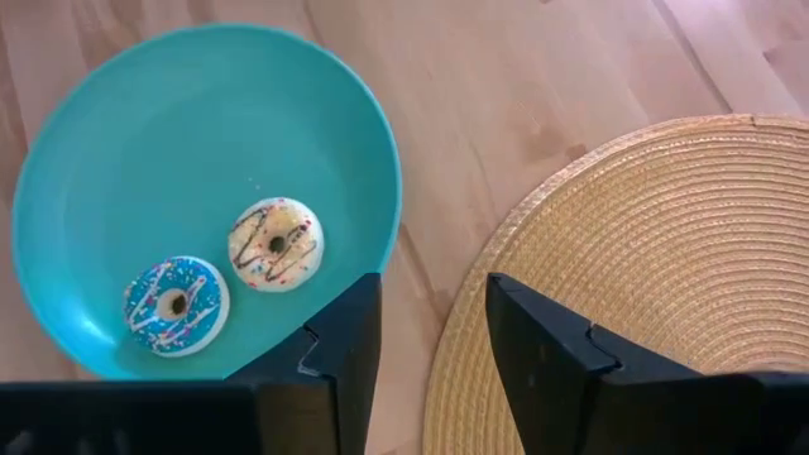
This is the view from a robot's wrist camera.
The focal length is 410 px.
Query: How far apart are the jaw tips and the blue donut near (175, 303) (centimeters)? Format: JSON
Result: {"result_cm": 15.7}
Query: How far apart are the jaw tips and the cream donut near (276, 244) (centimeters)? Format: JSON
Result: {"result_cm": 12.1}
